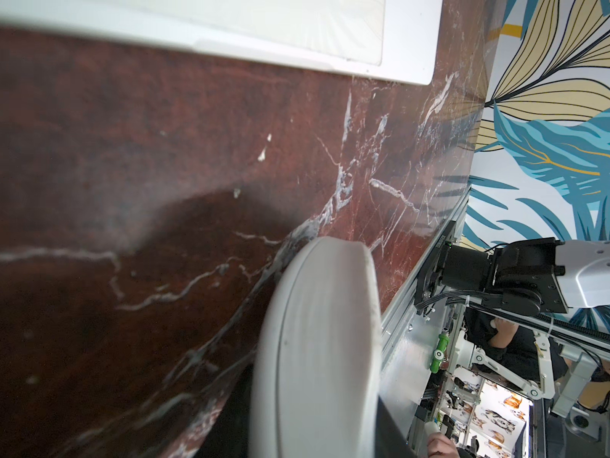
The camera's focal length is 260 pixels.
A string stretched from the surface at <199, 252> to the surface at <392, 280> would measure 221 millimetres.
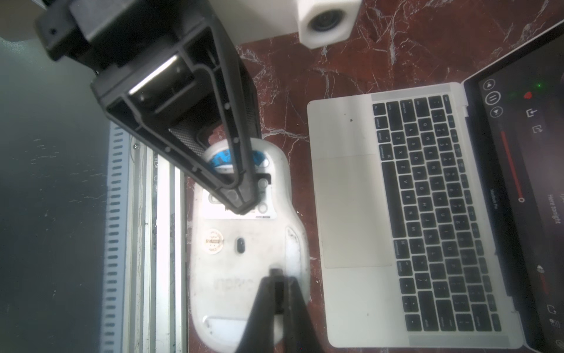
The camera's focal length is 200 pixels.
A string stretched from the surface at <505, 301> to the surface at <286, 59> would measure 410 millimetres.
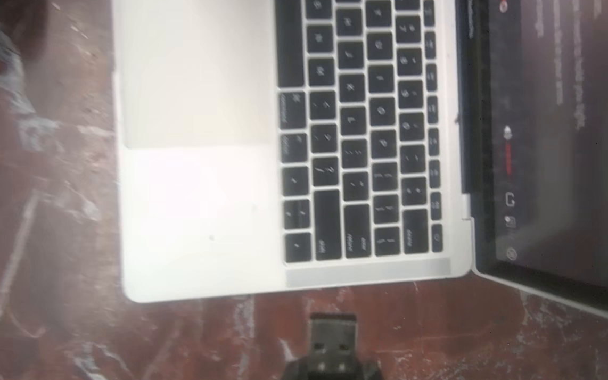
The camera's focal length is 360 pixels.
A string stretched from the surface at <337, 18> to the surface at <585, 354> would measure 272 millimetres.
